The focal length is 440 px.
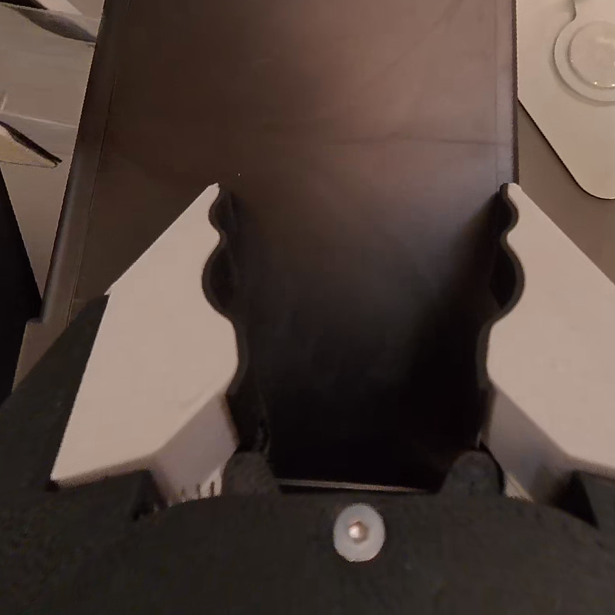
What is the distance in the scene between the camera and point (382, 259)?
0.461ft

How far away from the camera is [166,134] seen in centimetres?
15.4

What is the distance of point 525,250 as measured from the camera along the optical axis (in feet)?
0.308

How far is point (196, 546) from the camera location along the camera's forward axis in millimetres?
56

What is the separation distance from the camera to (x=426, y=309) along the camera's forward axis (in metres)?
0.138

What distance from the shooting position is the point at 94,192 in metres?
0.158

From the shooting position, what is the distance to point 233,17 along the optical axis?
152 millimetres

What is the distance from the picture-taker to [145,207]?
15.5 cm
